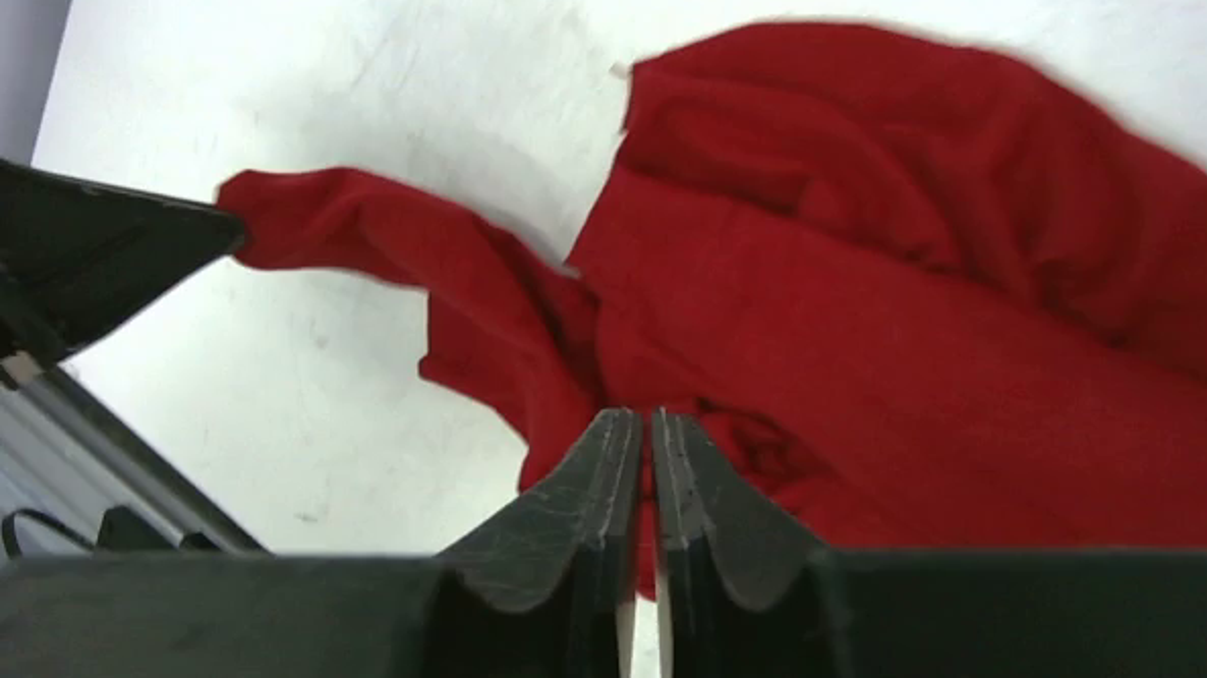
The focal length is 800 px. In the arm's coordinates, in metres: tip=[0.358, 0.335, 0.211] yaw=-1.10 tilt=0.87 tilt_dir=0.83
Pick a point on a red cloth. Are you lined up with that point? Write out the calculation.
Red cloth: at (961, 316)
Where the gripper would land if lowered vertically: (812, 332)
Error right in the picture ≈ 0.053 m
Error up in the picture ≈ 0.008 m
Picture right, in the arm's axes = (cos(yaw), sin(yaw)) = (cos(-1.10), sin(-1.10)) = (0.454, -0.891)
Picture up, in the arm's axes = (-sin(yaw), cos(yaw)) = (0.891, 0.454)
Move = error right · picture right + error up · picture up = 0.053 · (0.454, -0.891) + 0.008 · (0.891, 0.454) = (0.031, -0.044) m
Target = tip + move = (0.358, 0.335) + (0.031, -0.044) = (0.389, 0.291) m
Length of the move = √(0.031² + (-0.044)²) = 0.054 m
Lined up (within 0.02 m)? 0.054 ≥ 0.02, so no
